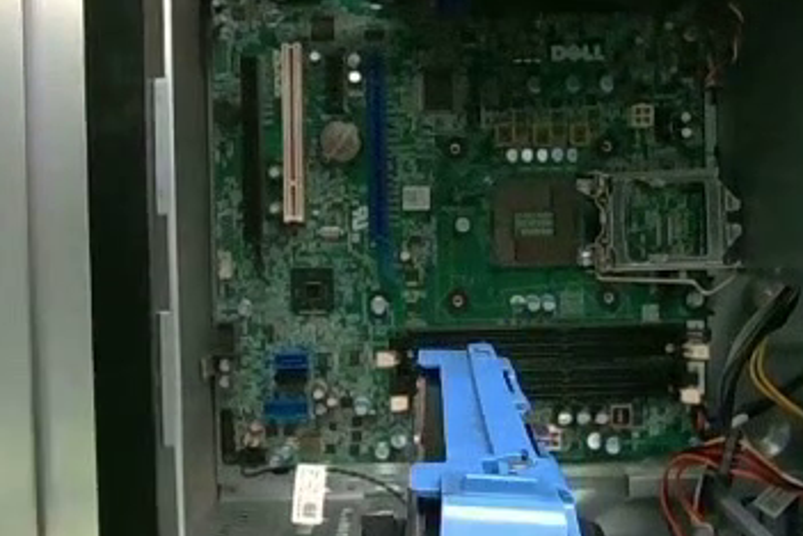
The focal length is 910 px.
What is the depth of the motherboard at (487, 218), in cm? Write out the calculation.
Physical span: about 24.7 cm
Opposite edges: (214, 221), (729, 216)
Span in pixels = sqrt((729 - 214)^2 + (221 - 216)^2) = 515 px
Distance from the camera = focal length * physical span / span in pixels = 910 * 24.7 / 515 = 43.6 cm
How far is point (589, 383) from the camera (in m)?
0.44
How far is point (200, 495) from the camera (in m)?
0.42
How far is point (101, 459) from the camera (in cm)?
28.9
